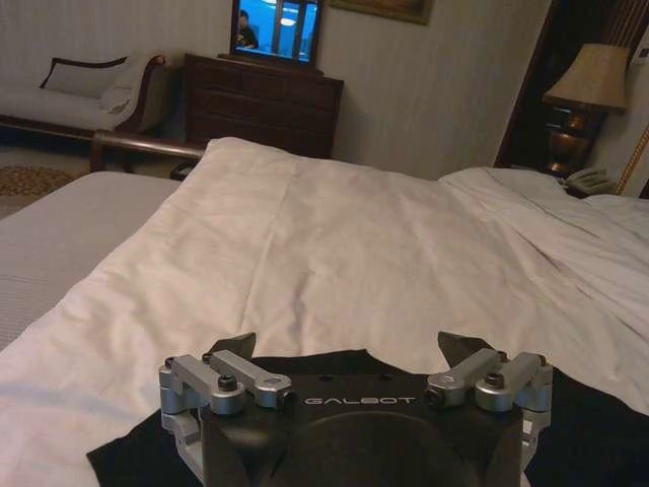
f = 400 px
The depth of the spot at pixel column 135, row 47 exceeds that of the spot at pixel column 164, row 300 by 2581 millimetres.
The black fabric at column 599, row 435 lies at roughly 524 millimetres from the camera.
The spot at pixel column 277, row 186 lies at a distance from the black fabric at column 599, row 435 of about 976 millimetres.
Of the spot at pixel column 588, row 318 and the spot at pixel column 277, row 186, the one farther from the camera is the spot at pixel column 277, row 186.
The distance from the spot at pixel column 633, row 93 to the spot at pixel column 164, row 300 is 2731 millimetres.
